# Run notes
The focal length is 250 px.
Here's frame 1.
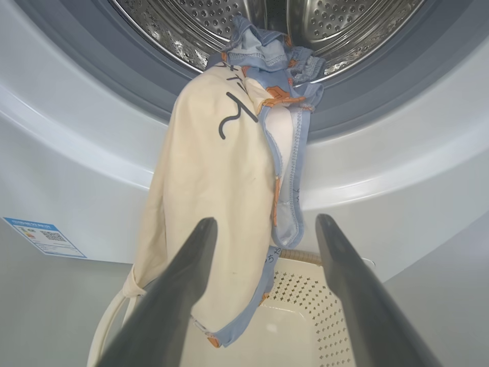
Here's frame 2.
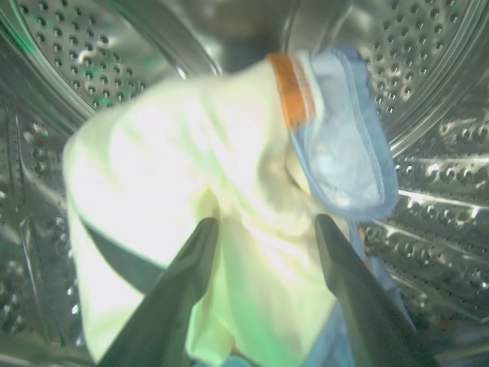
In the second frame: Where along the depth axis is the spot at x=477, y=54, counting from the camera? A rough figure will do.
225 mm.

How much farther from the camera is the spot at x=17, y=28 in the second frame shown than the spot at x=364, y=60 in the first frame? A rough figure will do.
61 mm.

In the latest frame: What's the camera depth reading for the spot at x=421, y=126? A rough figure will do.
278 mm.

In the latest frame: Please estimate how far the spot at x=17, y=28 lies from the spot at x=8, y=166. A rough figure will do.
142 mm.

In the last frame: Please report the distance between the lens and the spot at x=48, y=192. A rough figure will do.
265 mm.

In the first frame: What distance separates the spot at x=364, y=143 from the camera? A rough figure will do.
226 mm.

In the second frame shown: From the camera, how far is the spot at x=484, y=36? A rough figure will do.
216 mm.

